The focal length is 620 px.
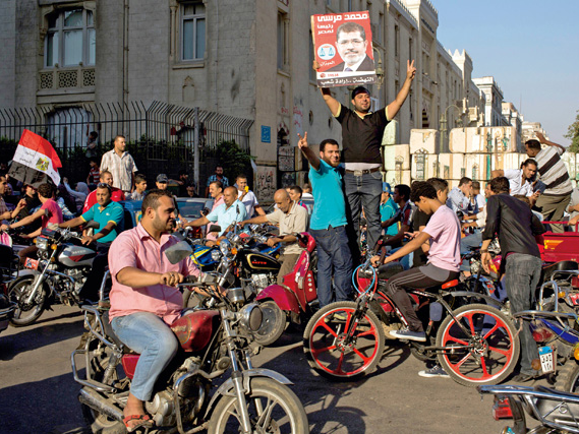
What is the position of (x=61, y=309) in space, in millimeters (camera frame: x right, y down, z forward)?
(-3588, 1458, 9672)

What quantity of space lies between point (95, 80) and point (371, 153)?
20.5 metres

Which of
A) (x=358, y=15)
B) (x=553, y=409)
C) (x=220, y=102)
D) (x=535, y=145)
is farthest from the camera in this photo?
(x=220, y=102)

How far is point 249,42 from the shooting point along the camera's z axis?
23.9 meters

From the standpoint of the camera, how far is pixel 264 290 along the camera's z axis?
736 centimetres

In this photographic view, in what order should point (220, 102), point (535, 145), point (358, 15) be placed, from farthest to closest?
point (220, 102)
point (358, 15)
point (535, 145)

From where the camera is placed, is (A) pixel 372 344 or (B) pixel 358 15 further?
(B) pixel 358 15

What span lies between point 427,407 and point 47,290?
559 centimetres

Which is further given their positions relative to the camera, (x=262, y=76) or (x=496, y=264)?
(x=262, y=76)

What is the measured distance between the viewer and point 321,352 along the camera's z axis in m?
5.81

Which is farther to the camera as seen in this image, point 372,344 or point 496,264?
point 496,264

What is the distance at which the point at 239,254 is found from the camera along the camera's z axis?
7847 millimetres

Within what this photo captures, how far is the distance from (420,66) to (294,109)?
25891 millimetres

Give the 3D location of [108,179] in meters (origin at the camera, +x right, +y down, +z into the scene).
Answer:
(-3.62, -0.75, 12.29)

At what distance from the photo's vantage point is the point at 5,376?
6083 millimetres

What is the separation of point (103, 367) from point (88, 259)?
15.2 ft

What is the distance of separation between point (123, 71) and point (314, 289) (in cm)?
1990

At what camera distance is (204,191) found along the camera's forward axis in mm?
19928

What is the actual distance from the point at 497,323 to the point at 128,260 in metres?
3.53

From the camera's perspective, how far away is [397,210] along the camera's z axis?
10653 millimetres

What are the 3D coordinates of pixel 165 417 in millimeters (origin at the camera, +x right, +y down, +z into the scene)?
(-767, 1238, 3808)

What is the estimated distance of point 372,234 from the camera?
710 centimetres

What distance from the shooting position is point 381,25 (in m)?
40.5
